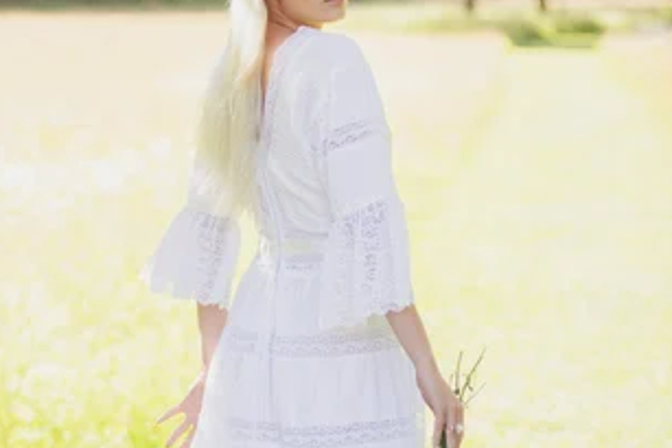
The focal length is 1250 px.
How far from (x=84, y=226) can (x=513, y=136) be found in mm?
9253

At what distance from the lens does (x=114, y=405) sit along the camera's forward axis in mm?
6843

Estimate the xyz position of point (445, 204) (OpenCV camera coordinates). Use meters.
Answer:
(1.25, -0.22, 14.59)

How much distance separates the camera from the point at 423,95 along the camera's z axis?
2587cm

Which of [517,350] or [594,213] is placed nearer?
[517,350]

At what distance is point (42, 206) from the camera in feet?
46.5

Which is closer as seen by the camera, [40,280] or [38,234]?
[40,280]

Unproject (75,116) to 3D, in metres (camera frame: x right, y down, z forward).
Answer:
(-4.91, -2.03, 23.27)

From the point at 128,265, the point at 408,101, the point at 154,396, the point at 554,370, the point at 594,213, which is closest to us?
the point at 154,396

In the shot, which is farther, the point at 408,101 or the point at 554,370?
the point at 408,101

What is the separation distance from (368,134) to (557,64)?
1264 inches

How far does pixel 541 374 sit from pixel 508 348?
0.58m

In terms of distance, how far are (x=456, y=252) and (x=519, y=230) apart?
1322mm

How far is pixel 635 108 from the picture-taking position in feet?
75.9

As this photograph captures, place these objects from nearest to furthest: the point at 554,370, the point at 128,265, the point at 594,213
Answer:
the point at 554,370 < the point at 128,265 < the point at 594,213

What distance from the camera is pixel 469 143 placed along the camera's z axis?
19.4 meters

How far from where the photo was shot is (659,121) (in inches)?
801

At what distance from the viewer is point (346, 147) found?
10.4 ft

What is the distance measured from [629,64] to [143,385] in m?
24.7

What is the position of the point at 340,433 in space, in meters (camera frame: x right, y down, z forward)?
(0.01, 0.56, 3.35)

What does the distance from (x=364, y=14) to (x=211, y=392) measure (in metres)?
53.6

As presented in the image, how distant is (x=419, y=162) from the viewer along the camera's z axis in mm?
17376

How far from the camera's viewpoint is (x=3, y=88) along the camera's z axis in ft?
93.0
